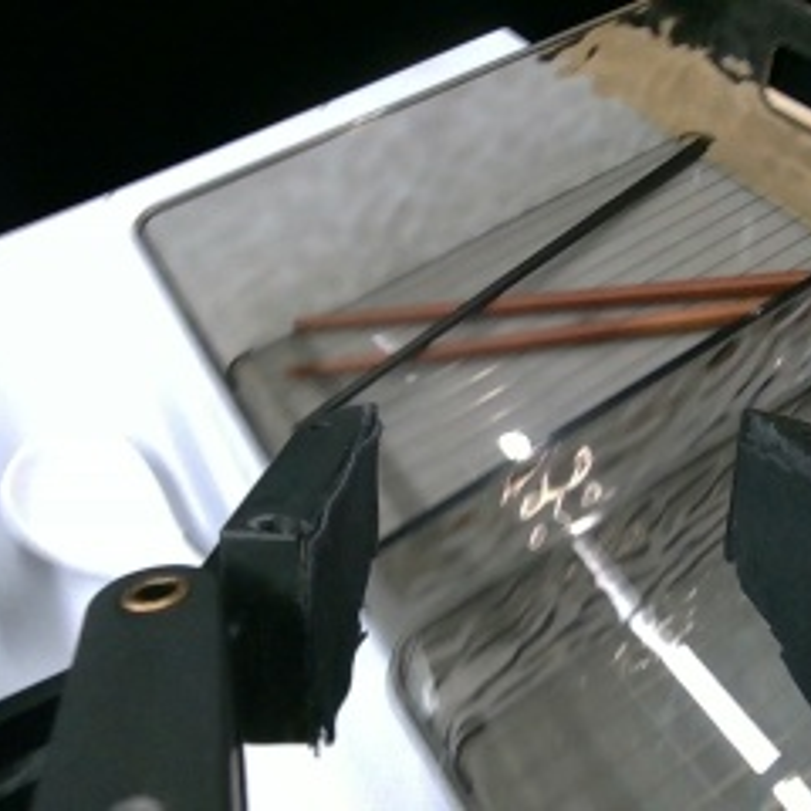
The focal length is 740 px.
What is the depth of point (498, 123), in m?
0.301
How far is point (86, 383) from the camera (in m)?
0.302
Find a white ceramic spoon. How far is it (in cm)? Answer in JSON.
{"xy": [86, 511], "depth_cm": 25.1}
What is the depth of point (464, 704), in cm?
18.2
